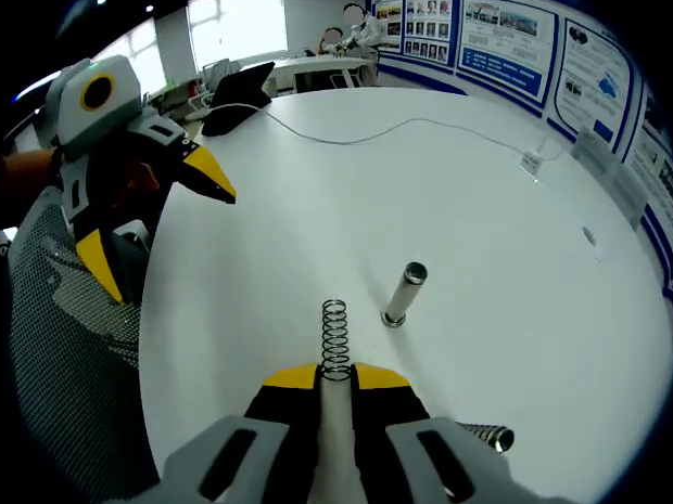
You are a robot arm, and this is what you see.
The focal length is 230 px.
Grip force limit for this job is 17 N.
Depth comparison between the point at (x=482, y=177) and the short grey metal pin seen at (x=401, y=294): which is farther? The point at (x=482, y=177)
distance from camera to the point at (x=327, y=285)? Around 168 mm
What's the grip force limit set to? 17 N
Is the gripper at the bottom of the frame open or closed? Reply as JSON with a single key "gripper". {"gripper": "closed"}
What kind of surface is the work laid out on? a white tabletop
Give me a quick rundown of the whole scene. A gripper with yellow-tipped black fingers is at the bottom of the view, with a coil spring at its fingertips and a metal pin standing nearby; another spring-wrapped metal part lies to the lower right. A second yellow-tipped gripper is on the left, next to a mesh chair. Behind are a white cable, bright windows, people in the distance and a wall of blue-and-white posters.
